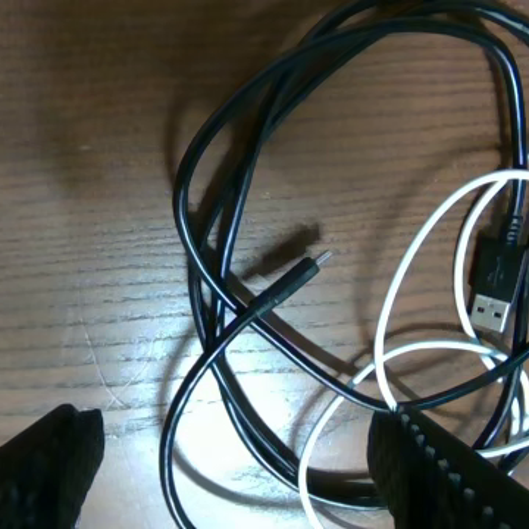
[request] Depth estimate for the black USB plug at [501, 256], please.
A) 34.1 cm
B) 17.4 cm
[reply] B
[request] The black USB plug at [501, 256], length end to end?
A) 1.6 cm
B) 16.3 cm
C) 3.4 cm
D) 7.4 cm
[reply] C
